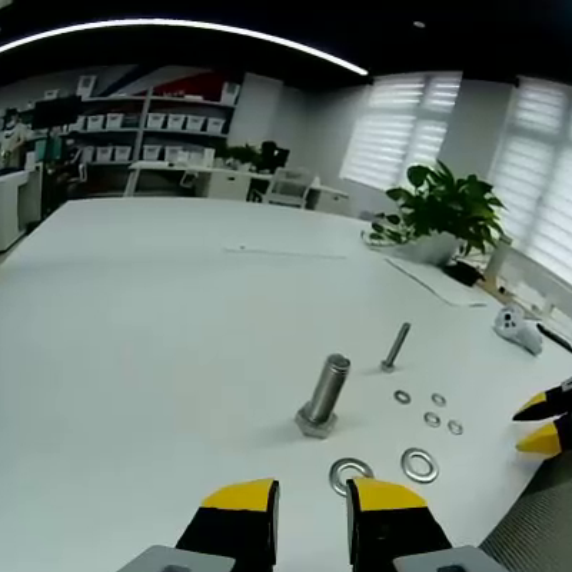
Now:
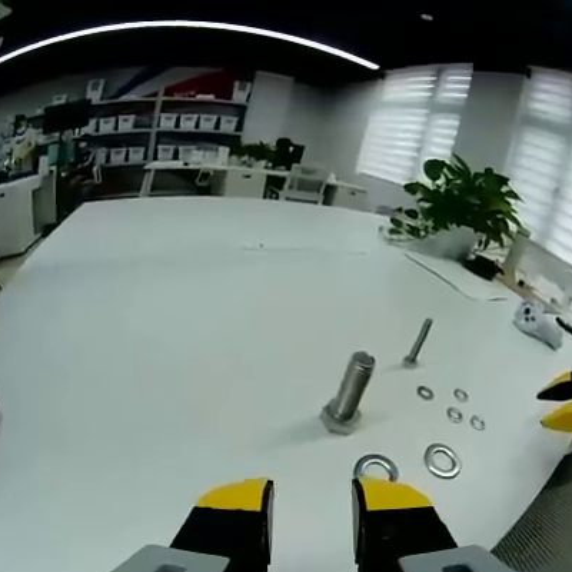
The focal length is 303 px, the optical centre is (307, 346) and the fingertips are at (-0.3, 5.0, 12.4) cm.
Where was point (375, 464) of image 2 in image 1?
[350, 467]
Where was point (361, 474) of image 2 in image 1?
[337, 477]
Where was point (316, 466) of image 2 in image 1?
[293, 469]
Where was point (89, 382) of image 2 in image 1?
[70, 381]
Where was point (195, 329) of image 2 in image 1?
[174, 330]
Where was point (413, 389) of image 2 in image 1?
[390, 393]
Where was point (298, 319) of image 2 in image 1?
[275, 322]
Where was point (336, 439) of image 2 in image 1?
[311, 443]
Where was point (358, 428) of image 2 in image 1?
[333, 431]
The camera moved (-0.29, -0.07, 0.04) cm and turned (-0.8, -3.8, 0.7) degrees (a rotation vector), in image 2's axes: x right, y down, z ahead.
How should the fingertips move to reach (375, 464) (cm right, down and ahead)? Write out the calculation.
Same point in image 1: (350, 467)
Lens distortion: small
With the camera's turn undone = (350, 467) rotated by (0.8, 3.8, -0.7) degrees = (372, 463)
Shift in x = 372 - 375 = -3 px, too small to triangulate
Depth ≈ 21.9 cm
Right of the camera ≈ 5.3 cm
Down from the camera ≈ 9.1 cm
Offset = (right, down, depth) - fingertips = (5.3, 9.1, 21.9) - (-0.3, 5.0, 12.4) = (5.6, 4.1, 9.5) cm
Between the fingers? no
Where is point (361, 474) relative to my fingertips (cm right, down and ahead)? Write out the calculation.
Same point in image 1: (337, 477)
Lens distortion: small
With the camera's turn undone = (337, 477) rotated by (0.8, 3.8, -0.7) degrees = (359, 473)
Shift in x = 359 - 361 = -2 px, too small to triangulate
Depth ≈ 20.9 cm
Right of the camera ≈ 4.0 cm
Down from the camera ≈ 9.5 cm
Offset = (right, down, depth) - fingertips = (4.0, 9.5, 20.9) - (-0.3, 5.0, 12.4) = (4.3, 4.5, 8.5) cm
Between the fingers? no
